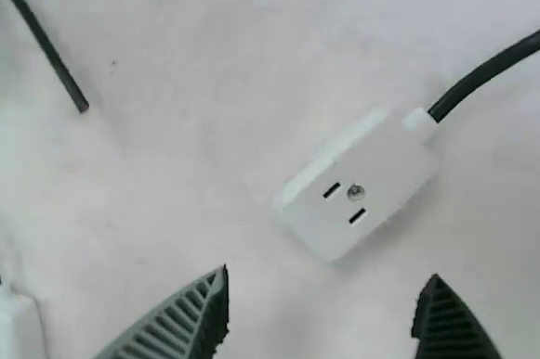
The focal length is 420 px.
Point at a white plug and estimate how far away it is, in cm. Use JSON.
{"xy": [365, 176], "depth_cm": 13.7}
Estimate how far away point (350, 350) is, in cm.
17.5
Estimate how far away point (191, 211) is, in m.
0.167
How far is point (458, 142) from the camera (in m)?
0.145
